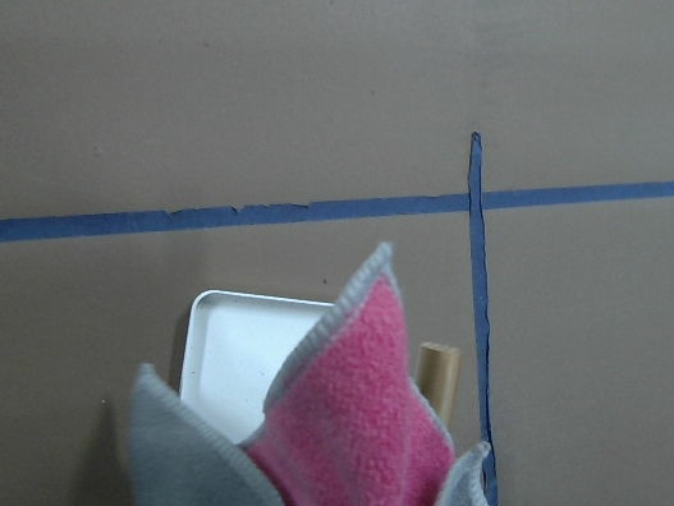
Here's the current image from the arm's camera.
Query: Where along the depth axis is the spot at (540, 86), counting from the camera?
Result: 13.6 inches
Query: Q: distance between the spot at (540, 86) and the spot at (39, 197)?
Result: 10.7 inches
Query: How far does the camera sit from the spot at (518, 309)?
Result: 13.7 inches
